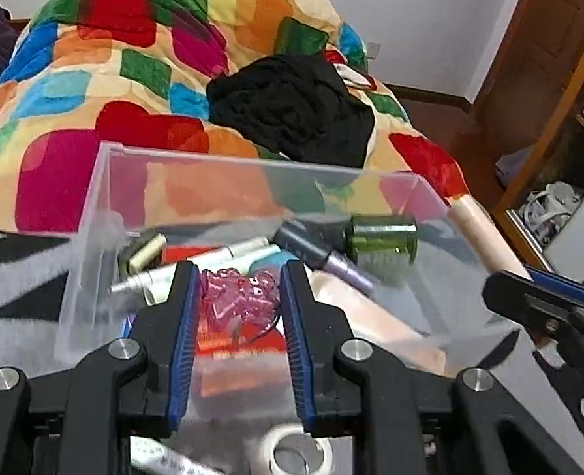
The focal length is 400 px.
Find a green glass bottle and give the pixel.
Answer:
[383,240]

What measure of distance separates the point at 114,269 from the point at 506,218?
1605 millimetres

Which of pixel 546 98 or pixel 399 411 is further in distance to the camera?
pixel 546 98

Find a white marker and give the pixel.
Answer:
(202, 472)

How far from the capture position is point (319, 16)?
33.35 inches

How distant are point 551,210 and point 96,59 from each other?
5.247 ft

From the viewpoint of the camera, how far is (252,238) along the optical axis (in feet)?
1.049

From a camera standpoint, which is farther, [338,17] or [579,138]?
[579,138]

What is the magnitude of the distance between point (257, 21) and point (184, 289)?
82.3 cm

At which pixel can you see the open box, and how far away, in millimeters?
(177,206), 282 millimeters

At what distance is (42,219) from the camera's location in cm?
34.8

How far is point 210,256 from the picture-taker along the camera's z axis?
10.40 inches

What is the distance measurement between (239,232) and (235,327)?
0.199m

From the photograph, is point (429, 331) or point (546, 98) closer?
point (429, 331)

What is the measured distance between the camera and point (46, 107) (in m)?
0.475

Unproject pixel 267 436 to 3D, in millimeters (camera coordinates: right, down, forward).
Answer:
(-9, 100, 183)

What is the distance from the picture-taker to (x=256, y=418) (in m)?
0.210

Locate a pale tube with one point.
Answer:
(216, 259)

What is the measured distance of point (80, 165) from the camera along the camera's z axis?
1.286 feet

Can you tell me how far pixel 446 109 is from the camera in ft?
7.630

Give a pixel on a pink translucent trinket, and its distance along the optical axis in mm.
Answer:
(238, 295), 123 mm

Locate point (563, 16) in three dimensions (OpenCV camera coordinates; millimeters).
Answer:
(1500, -1061, 1527)
